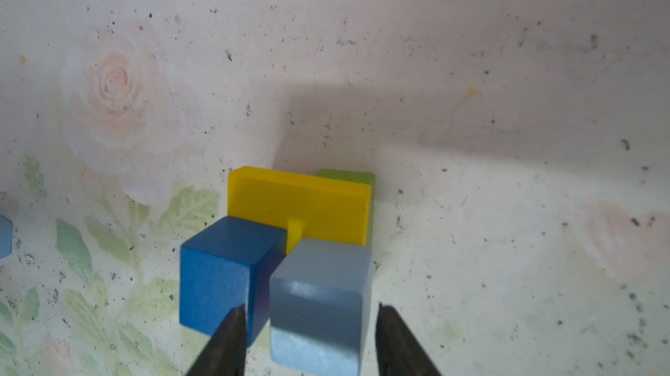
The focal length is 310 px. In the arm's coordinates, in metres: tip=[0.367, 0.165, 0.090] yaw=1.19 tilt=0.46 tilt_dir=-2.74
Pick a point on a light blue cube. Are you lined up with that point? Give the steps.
Light blue cube: pixel (320, 300)
Going straight down, the gripper lands at: (308, 325)
Error right in the picture ≈ 0.003 m
Error up in the picture ≈ 0.009 m
Picture right, in the arm's axes = (cos(yaw), sin(yaw)) = (cos(1.19), sin(1.19)) = (0.372, 0.928)
Picture up, in the arm's axes = (-sin(yaw), cos(yaw)) = (-0.928, 0.372)
Move = error right × picture right + error up × picture up = 0.003 × (0.372, 0.928) + 0.009 × (-0.928, 0.372) = (-0.007, 0.006) m
New position = tip + move = (0.367, 0.165) + (-0.007, 0.006) = (0.360, 0.171) m
Length of the move = √((-0.007)² + 0.006²) = 0.009 m
Lined up (within 0.02 m)? 0.009 < 0.02, so yes
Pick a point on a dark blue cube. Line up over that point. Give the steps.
Dark blue cube: pixel (220, 271)
Going straight down, the gripper lands at: (308, 325)
Error right in the picture ≈ -0.032 m
Error up in the picture ≈ 0.011 m
Picture right, in the arm's axes = (cos(yaw), sin(yaw)) = (cos(1.19), sin(1.19)) = (0.372, 0.928)
Picture up, in the arm's axes = (-sin(yaw), cos(yaw)) = (-0.928, 0.372)
Move = error right × picture right + error up × picture up = -0.032 × (0.372, 0.928) + 0.011 × (-0.928, 0.372) = (-0.022, -0.026) m
New position = tip + move = (0.367, 0.165) + (-0.022, -0.026) = (0.345, 0.139) m
Length of the move = √((-0.022)² + (-0.026)²) = 0.034 m
Lined up before moving (within 0.02 m)? 0.034 ≥ 0.02, so no
